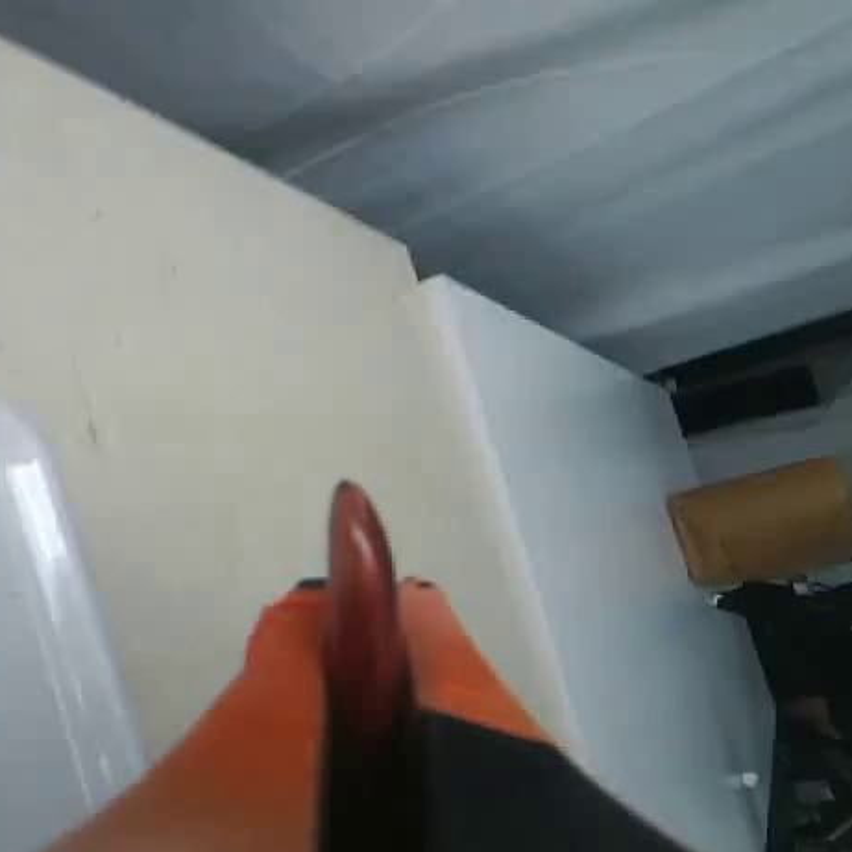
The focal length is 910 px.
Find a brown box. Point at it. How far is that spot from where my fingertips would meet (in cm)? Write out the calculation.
Where the fingertips would meet: at (372, 645), depth ~ 12.0 cm
Brown box: at (788, 522), depth ~ 135.7 cm
Ahead = object depth - fingertip depth = 135.7 - 12.0 = 123.7 cm
Right of the fingertips ~ 63.3 cm
Down from the fingertips ~ 14.5 cm
Straight-line distance = sqrt(ahead**2 + right**2 + down**2) = sqrt(123.7**2 + 63.3**2 + 14.5**2) = 139.7 cm
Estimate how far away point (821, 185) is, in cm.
107.6
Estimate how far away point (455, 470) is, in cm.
67.6
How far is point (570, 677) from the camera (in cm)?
69.9
